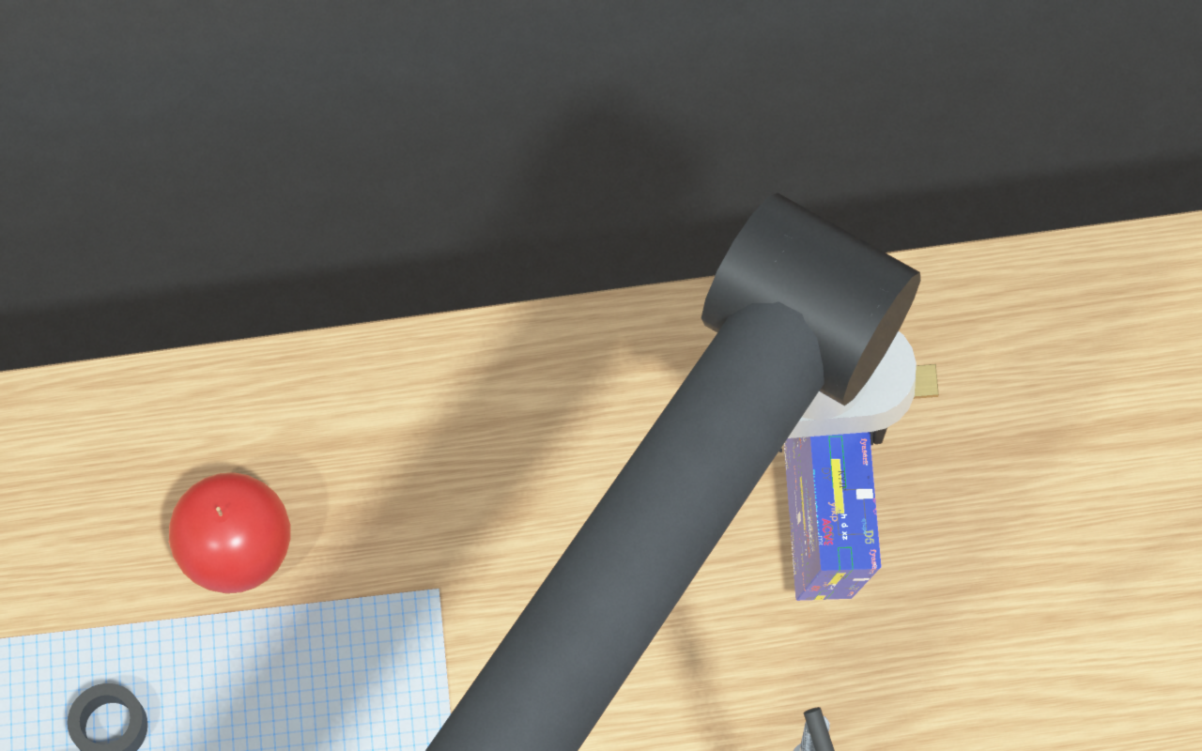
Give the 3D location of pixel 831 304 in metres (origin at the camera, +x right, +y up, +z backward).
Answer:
(0.112, 0.035, -1.197)

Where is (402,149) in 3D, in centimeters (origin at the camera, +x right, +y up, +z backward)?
(-15.5, 17.6, -191.7)

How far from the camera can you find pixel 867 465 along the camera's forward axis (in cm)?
149.2

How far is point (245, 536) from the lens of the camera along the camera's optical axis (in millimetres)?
1556

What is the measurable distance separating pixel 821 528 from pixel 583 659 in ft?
1.267

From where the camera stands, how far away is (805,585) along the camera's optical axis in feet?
5.004

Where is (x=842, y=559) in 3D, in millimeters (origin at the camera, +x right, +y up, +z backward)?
(145, -111, -1474)

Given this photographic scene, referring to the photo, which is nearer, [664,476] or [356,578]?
[664,476]

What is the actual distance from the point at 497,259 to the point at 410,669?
0.606 meters

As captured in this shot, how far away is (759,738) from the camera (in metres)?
1.568

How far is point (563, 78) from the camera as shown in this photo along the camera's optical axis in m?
1.850

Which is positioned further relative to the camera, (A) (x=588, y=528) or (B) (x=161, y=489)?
(B) (x=161, y=489)

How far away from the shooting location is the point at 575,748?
3.686 feet

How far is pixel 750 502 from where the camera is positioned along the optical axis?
1.630 m

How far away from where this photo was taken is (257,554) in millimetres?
1561

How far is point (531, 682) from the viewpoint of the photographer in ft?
3.648

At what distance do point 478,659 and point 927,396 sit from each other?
37.3cm

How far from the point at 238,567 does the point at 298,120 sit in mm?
430

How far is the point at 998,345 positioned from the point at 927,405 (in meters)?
0.066

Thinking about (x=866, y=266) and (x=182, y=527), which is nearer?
(x=866, y=266)

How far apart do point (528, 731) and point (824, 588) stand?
0.456 metres
